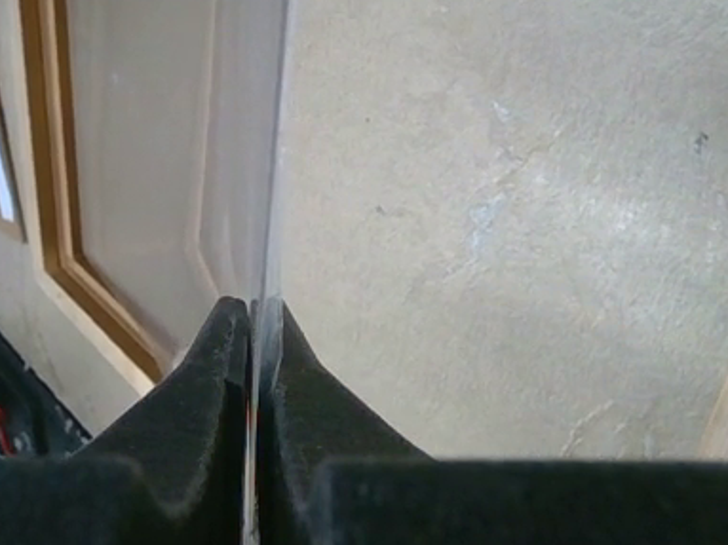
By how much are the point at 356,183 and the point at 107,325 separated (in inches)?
7.59

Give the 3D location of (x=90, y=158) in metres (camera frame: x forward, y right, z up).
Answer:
(0.372, -0.128, 0.053)

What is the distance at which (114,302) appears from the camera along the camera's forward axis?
0.390 metres

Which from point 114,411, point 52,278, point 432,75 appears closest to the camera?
point 432,75

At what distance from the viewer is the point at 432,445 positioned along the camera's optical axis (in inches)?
9.84

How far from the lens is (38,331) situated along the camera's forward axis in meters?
0.497

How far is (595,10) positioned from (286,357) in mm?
105

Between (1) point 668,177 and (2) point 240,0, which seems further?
(2) point 240,0

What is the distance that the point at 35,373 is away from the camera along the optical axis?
1.738ft

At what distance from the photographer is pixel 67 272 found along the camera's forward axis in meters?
0.410

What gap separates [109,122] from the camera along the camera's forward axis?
34.7cm

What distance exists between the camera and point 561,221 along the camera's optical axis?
0.193 metres

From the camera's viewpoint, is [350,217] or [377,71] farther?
[350,217]

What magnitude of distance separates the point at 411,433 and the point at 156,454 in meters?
0.184

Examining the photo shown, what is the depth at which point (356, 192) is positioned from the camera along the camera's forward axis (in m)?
0.240

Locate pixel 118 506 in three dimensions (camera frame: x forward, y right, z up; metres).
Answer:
(0.034, -0.010, -0.010)

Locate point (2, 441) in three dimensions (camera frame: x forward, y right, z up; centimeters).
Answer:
(57.7, -26.2, -12.3)

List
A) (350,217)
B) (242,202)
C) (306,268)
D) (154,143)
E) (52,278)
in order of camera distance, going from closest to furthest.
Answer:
(350,217) → (306,268) → (242,202) → (154,143) → (52,278)

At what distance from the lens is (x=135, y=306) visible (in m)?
0.376

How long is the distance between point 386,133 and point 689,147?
82 mm

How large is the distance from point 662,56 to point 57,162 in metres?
0.301

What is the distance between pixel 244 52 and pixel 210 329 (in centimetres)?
16.9

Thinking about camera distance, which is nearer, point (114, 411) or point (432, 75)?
point (432, 75)
